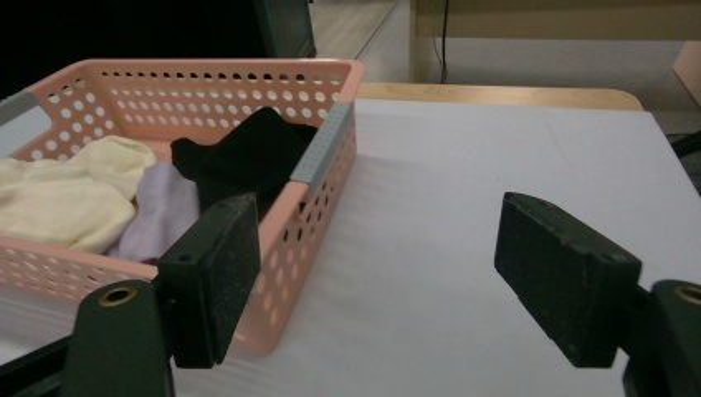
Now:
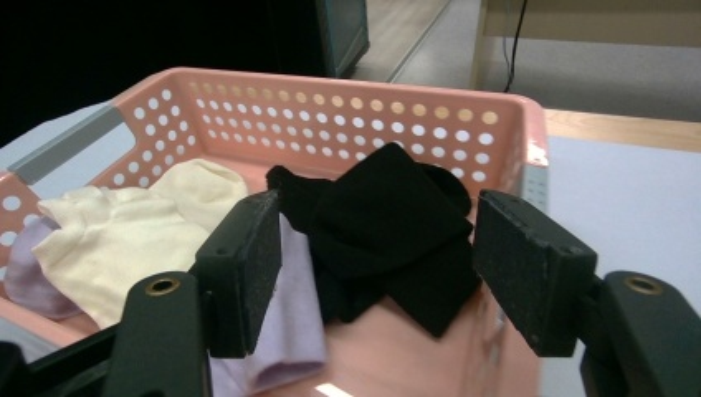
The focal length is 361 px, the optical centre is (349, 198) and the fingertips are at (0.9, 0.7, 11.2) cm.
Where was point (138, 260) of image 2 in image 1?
[49, 209]
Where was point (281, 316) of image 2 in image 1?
[161, 231]
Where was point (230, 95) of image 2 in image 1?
[138, 81]
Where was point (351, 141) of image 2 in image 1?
[240, 111]
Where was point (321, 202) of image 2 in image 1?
[206, 155]
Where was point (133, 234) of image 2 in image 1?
[46, 191]
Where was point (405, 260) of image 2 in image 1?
[266, 188]
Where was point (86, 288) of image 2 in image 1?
[3, 233]
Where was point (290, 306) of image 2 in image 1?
[171, 227]
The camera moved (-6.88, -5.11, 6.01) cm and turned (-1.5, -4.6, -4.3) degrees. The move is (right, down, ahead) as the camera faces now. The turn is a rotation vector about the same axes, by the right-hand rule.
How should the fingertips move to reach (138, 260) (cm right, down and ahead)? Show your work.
Match in image 1: (49, 209)
Lens distortion: small
With the camera's turn undone = (49, 209) rotated by (1.5, 4.6, 4.3) degrees = (95, 179)
Parallax in y = 179 - 260 = -81 px
Pixels from centre = 179 - 198 = -19 px
Depth = (focal length * move down - pixels from centre * move ahead) / parallax = (361 * (-5.11) - (-19) * 6.01) / (-81) = (-1844.71 - (-114.19)) / (-81) = -1730.52 / (-81) = 21.4 cm
Right of the camera ~ -12.7 cm
Down from the camera ~ 3.7 cm
Offset = (right, down, depth) - fingertips = (-12.7, 3.7, 21.4) - (0.9, 0.7, 11.2) = (-13.6, 3.0, 10.2) cm
Between the fingers? no
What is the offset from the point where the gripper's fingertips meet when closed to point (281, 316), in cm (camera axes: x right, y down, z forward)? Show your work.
Match in image 1: (161, 231)
Lens distortion: small
With the camera's turn undone = (161, 231) rotated by (1.5, 4.6, 4.3) degrees = (195, 208)
Parallax in y = 208 - 316 = -108 px
Pixels from centre = 208 - 198 = 10 px
Depth = (focal length * move down - pixels from centre * move ahead) / parallax = (361 * (-5.11) - 10 * 6.01) / (-108) = (-1844.71 - 60.1) / (-108) = -1904.81 / (-108) = 17.6 cm
Right of the camera = (x - centre x) * depth / focal length = (281 - 349) * 17.6 / 361 = -3.3 cm
Down from the camera = (y - centre y) * depth / focal length = (316 - 198) * 17.6 / 361 = 5.8 cm
Offset = (right, down, depth) - fingertips = (-3.3, 5.8, 17.6) - (0.9, 0.7, 11.2) = (-4.2, 5.1, 6.4) cm
Between the fingers? no
